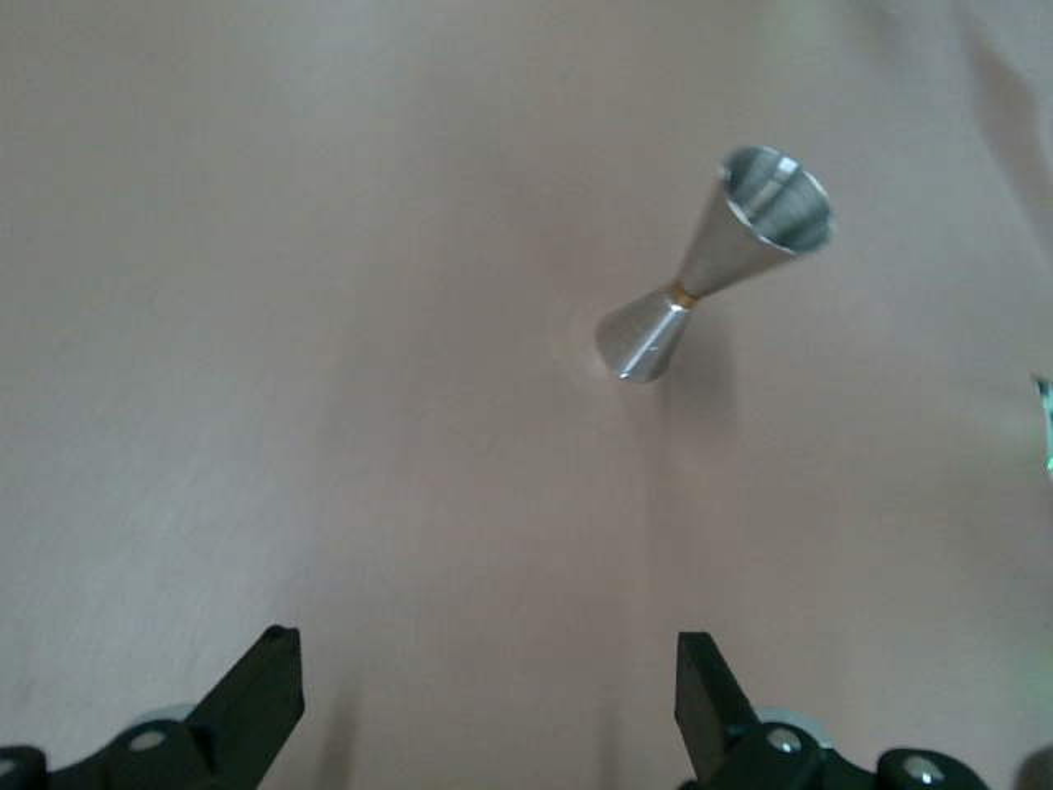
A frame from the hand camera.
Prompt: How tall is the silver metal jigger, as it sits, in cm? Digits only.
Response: 11.0

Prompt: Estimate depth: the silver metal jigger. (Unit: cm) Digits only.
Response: 23.9

